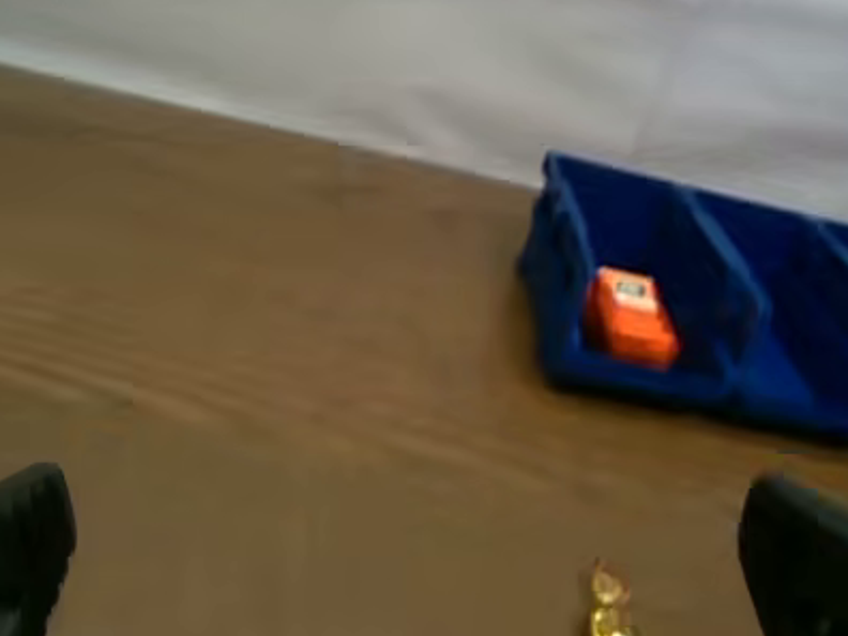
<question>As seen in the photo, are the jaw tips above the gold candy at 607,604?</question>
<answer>Yes.</answer>
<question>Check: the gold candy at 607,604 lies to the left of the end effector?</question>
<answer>No</answer>
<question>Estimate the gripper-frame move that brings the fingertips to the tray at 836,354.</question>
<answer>You'd move 25.6 cm right, 17.0 cm down and 30.2 cm forward.</answer>
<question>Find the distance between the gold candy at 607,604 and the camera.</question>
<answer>It's roughly 29.2 cm from the lens.</answer>
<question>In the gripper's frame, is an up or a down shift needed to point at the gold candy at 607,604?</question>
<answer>It's down.</answer>
